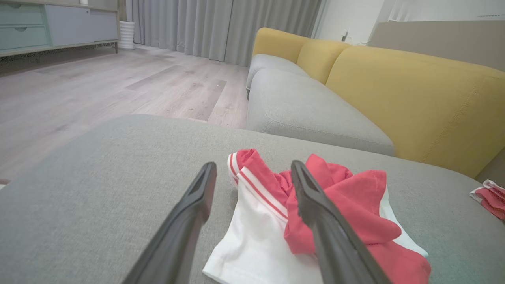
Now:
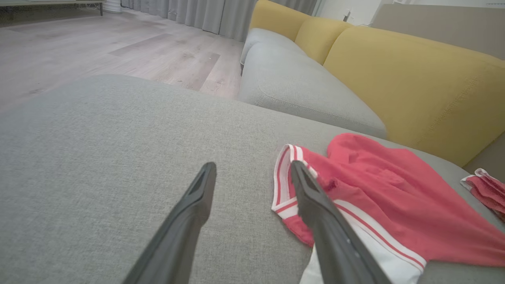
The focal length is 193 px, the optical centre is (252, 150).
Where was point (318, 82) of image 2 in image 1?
[322, 104]
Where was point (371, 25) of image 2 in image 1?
[368, 43]
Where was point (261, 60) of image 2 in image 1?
[266, 86]
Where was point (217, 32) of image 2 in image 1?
[223, 60]
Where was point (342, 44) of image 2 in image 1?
[342, 64]
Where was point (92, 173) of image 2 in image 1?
[131, 209]
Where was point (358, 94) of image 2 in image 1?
[362, 111]
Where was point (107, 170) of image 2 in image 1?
[143, 206]
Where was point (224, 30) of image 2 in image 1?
[229, 57]
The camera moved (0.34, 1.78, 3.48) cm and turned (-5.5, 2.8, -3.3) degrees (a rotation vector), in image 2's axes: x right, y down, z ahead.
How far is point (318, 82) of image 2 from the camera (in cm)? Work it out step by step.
Same point in image 1: (322, 104)
Lens distortion: small
Corrected for the turn = (322, 104) rotated by (5.5, -2.8, 3.3) degrees = (316, 89)
Shift in y = 89 − 82 = 7 px, too small to triangulate
Depth by eye ≈ 83.7 cm
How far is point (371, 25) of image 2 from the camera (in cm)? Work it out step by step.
Same point in image 1: (368, 43)
Lens distortion: small
Corrected for the turn = (368, 43) rotated by (5.5, -2.8, 3.3) degrees = (368, 28)
Shift in x = 368 − 371 = -3 px, too small to triangulate
Depth by eye ≈ 158.3 cm
